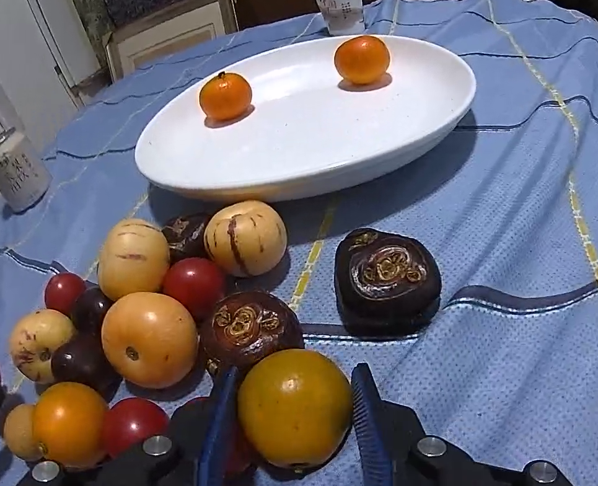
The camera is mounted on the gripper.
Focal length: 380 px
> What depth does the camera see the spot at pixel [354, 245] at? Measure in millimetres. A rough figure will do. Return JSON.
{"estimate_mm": 160}
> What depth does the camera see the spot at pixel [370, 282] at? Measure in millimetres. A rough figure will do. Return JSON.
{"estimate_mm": 145}
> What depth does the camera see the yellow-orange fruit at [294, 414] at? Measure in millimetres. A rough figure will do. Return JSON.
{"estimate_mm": 103}
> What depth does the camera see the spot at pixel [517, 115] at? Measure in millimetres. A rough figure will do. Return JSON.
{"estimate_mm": 239}
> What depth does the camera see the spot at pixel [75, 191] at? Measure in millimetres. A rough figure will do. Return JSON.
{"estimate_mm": 338}
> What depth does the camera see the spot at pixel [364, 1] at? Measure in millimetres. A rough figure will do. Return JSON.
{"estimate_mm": 1142}
